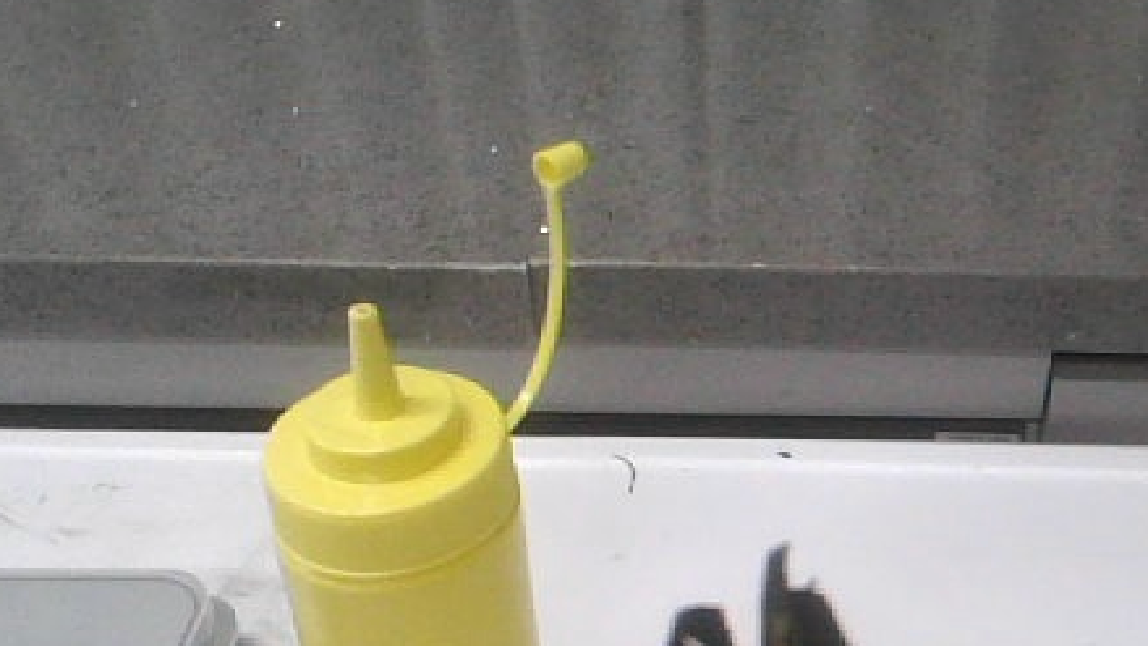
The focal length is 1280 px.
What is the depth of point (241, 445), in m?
0.584
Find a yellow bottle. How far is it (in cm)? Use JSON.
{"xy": [388, 469], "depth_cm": 30.7}
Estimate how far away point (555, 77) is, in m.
0.695
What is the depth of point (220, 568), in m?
0.517
